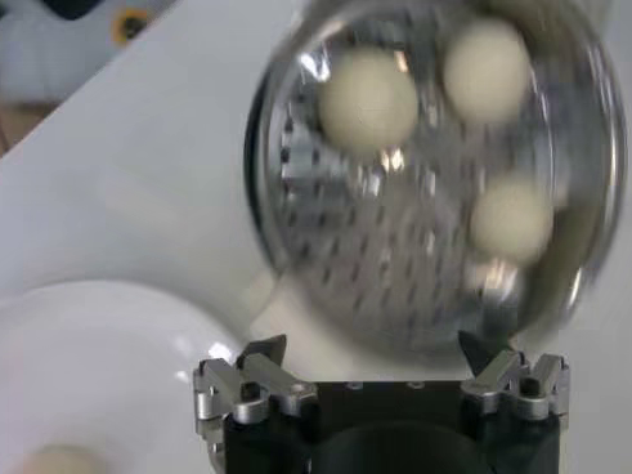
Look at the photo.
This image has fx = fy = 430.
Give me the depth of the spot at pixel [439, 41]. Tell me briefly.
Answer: Depth: 0.351 m.
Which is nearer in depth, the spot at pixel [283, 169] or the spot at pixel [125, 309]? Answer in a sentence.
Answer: That would be the spot at pixel [283, 169].
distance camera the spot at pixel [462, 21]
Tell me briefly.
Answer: Close to 0.346 m.
